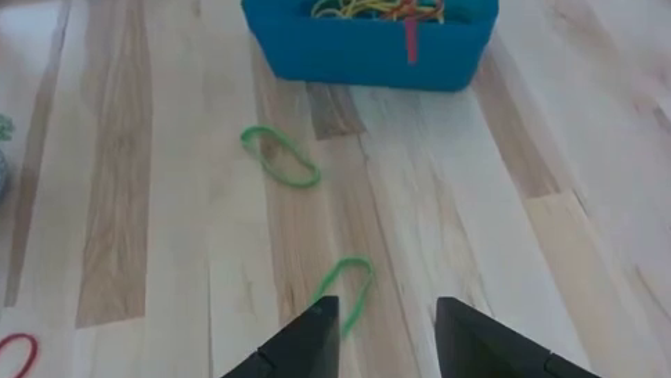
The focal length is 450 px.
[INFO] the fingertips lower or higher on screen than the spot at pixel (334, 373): higher
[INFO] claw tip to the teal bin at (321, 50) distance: 0.284 meters
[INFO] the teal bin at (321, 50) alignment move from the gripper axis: 0.031 meters left, 0.068 meters up
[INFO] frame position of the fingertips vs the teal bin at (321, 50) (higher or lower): lower
